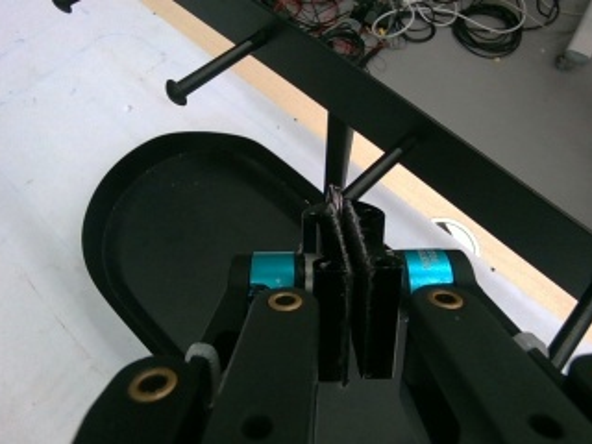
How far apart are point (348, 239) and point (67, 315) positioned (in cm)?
26.6

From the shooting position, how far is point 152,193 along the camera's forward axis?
32.3cm

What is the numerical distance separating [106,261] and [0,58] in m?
0.255

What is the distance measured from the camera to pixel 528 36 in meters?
1.298

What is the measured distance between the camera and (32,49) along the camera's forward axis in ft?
1.281

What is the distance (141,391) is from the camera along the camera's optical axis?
0.180 ft

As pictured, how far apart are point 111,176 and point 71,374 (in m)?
0.141

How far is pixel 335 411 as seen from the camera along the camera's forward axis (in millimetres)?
258

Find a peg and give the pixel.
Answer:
[382,165]

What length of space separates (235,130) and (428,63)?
1113mm

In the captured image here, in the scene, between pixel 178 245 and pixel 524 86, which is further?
pixel 524 86

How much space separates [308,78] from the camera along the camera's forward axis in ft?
0.464

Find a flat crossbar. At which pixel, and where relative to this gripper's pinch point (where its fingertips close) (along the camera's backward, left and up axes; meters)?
(461, 176), offset (-0.007, -0.040, 0.020)

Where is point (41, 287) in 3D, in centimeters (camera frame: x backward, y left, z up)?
(-29.4, 18.7, -4.8)

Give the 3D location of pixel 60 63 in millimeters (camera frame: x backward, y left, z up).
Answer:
(-382, 226, 151)

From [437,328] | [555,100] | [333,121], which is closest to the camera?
[437,328]

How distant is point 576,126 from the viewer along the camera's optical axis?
1.163 m

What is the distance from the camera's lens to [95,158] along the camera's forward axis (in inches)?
13.35

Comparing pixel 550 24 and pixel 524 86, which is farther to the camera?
pixel 550 24
